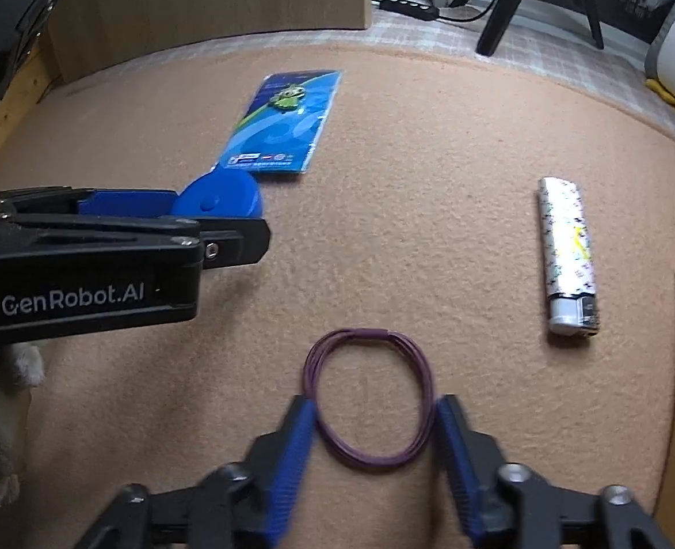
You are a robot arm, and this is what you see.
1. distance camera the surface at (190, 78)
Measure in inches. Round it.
about 11 in
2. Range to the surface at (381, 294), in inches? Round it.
about 6 in
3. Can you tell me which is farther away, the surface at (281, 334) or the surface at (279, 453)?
the surface at (281, 334)
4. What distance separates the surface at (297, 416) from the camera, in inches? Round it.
about 4 in
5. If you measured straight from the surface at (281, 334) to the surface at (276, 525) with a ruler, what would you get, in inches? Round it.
about 3 in
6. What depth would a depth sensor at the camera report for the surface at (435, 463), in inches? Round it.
about 4 in
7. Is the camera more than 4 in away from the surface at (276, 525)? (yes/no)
no
